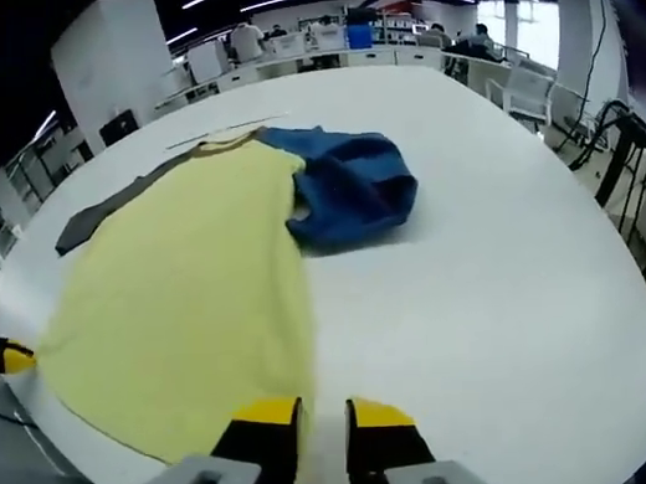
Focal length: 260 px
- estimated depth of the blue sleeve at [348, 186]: 221 mm
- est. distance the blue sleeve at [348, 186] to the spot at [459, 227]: 99 mm
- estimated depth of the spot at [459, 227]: 193 mm
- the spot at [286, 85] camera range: 694 mm
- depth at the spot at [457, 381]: 117 mm
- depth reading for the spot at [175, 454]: 102 mm
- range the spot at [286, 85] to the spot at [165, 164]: 480 mm
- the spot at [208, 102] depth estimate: 798 mm
